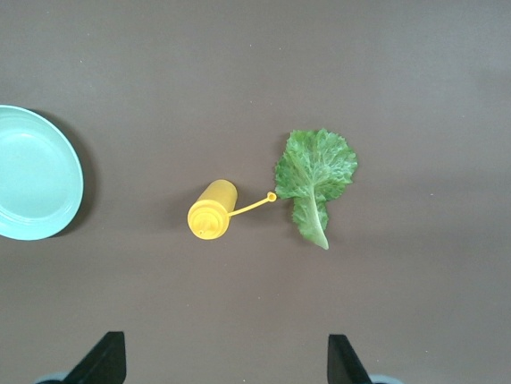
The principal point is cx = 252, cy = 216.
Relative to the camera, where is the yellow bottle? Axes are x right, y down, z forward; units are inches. (-1.8, -0.2, 14.9)
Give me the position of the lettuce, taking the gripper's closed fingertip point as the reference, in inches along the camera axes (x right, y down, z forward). (4.0, -5.2, 13.0)
